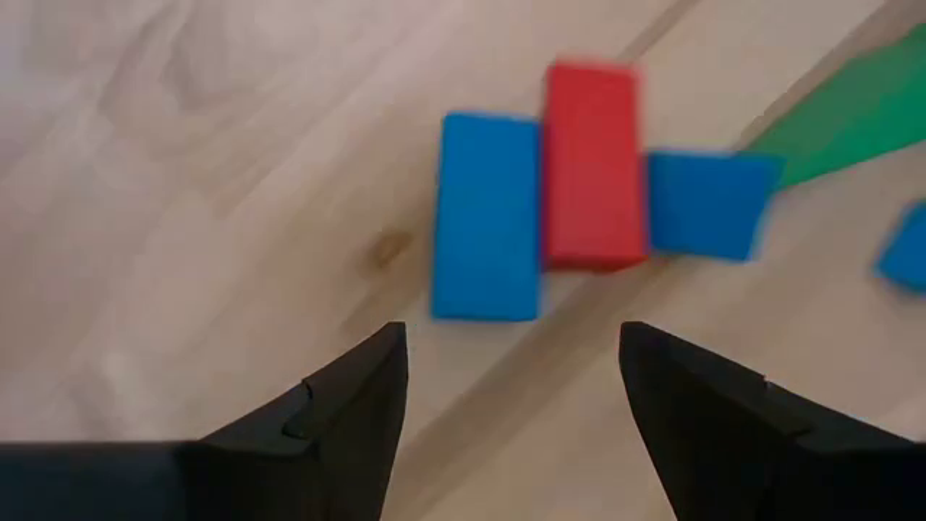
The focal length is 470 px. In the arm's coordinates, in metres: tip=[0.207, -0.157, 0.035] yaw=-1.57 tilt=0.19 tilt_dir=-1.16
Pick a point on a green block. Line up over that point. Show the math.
Green block: at (857, 120)
Where the gripper would land: (494, 320)
Gap right in the image ≈ 0.109 m
Gap up in the image ≈ 0.051 m
Image right, in the arm's axes = (cos(yaw), sin(yaw)) = (cos(-1.57), sin(-1.57)) = (0.001, -1.000)
Image up, in the arm's axes = (-sin(yaw), cos(yaw)) = (1.000, 0.001)
Move = gap right × image right + gap up × image up = 0.109 × (0.001, -1.000) + 0.051 × (1.000, 0.001) = (0.051, -0.109) m
Goal = tip + move = (0.207, -0.157) + (0.051, -0.109) = (0.258, -0.266) m
Length of the move = √(0.051² + (-0.109)²) = 0.120 m
Lined up to begin with (within 0.02 m)? 0.120 ≥ 0.02, so no
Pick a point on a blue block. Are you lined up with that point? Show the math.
Blue block: at (486, 233)
Where the gripper would land: (494, 320)
Gap right in the image ≈ 0.000 m
Gap up in the image ≈ 0.022 m
Image right, in the arm's axes = (cos(yaw), sin(yaw)) = (cos(-1.57), sin(-1.57)) = (0.001, -1.000)
Image up, in the arm's axes = (-sin(yaw), cos(yaw)) = (1.000, 0.001)
Move = gap right × image right + gap up × image up = 0.000 × (0.001, -1.000) + 0.022 × (1.000, 0.001) = (0.022, 0.000) m
Goal = tip + move = (0.207, -0.157) + (0.022, 0.000) = (0.229, -0.157) m
Length of the move = √(0.022² + 0.000²) = 0.022 m
Lined up (within 0.02 m)? 0.022 ≥ 0.02, so no
